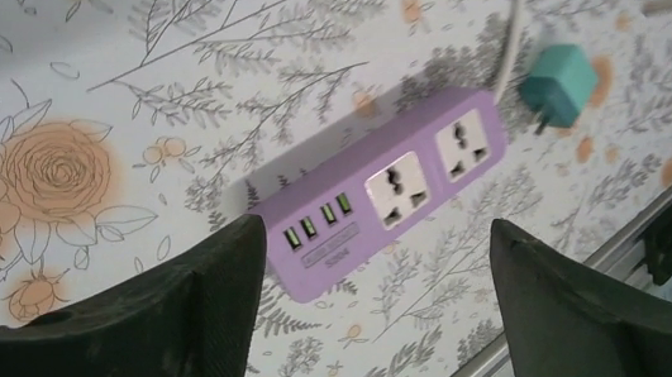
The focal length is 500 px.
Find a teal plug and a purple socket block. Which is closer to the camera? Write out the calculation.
Teal plug: at (561, 81), depth: about 32.8 cm
Purple socket block: at (308, 270), depth: about 24.9 cm
Compare the depths: 24.9 < 32.8
Closer to the camera: purple socket block
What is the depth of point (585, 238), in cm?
42.5
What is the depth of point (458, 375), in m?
0.374
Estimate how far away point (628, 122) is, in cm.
42.6
